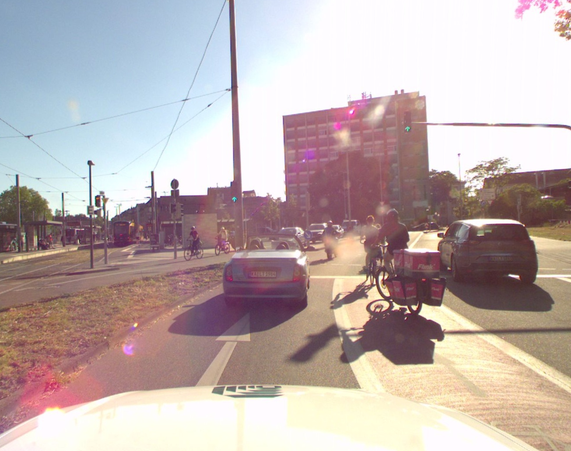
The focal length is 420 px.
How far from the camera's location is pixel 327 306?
8196 mm

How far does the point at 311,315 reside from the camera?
753cm

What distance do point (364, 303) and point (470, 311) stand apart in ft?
5.98

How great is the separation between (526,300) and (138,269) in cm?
1353

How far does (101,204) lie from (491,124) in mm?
17914

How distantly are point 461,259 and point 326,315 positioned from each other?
5380 mm

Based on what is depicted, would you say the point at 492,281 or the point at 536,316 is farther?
the point at 492,281

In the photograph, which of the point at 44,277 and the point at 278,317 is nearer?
the point at 278,317

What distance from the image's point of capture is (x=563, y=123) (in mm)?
17868

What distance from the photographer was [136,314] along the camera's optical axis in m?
6.74

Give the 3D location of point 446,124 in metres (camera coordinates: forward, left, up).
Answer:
(17.51, -6.19, 3.93)

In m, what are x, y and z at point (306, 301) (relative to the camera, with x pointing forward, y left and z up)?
(8.25, -0.33, -1.44)

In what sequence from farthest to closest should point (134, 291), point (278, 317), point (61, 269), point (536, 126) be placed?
point (61, 269) > point (536, 126) > point (134, 291) > point (278, 317)

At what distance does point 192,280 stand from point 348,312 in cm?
489

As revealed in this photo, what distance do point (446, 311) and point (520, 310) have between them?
128 cm

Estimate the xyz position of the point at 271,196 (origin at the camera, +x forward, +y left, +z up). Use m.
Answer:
(54.29, 2.23, 3.74)

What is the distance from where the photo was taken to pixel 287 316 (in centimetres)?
745

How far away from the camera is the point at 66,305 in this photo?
24.7 ft

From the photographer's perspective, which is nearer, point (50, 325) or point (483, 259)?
point (50, 325)

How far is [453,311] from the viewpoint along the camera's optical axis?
309 inches

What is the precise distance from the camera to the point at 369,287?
1075 cm

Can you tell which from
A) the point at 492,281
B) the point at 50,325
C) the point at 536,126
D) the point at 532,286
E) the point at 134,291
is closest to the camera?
the point at 50,325

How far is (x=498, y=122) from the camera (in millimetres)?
17585
